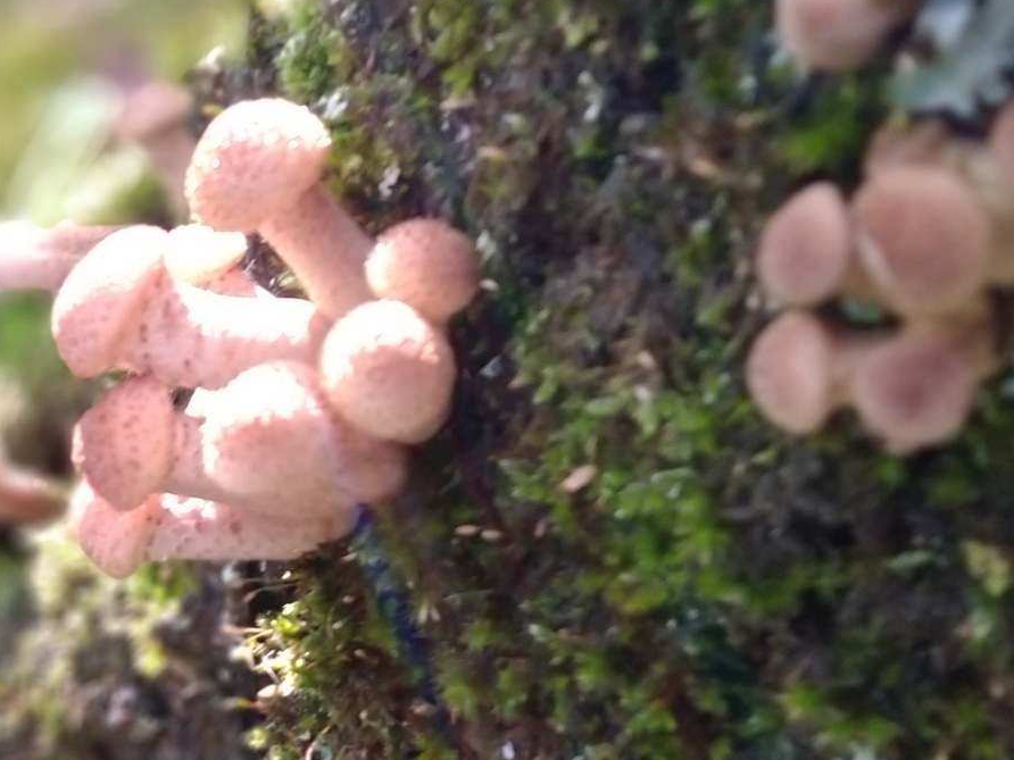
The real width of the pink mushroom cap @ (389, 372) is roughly 0.7 inches.
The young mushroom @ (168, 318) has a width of 0.8 inches.
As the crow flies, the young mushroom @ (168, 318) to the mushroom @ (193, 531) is 1.4 inches.
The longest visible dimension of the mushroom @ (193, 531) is 1.6 inches.
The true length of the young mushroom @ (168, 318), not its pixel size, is 1.5 inches.
